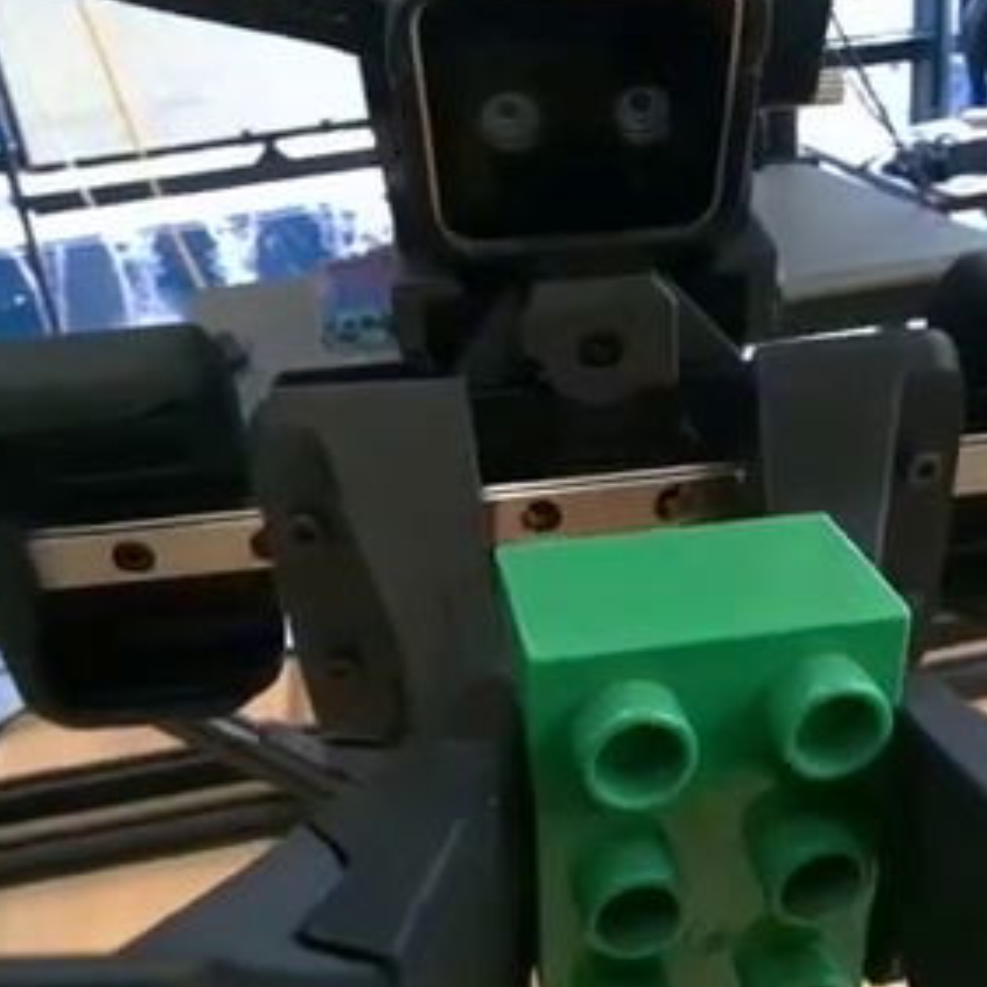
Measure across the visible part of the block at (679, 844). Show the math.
Real size ≈ 2.9 cm
Opposite edges: (535, 858), (873, 827)
Size in pixels = sqrt((873 - 535)^2 + (858 - 827)^2) = 339 px
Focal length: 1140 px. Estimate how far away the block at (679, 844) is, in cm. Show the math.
Depth = focal length * real size / size in pixels = 1140 * 2.9 / 339 = 9.8 cm
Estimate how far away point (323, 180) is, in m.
3.103
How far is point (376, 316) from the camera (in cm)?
114.8
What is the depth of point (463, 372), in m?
0.161
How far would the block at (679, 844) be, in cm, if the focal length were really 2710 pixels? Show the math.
Depth = focal length * real size / size in pixels = 2710 * 2.9 / 339 = 23.2 cm
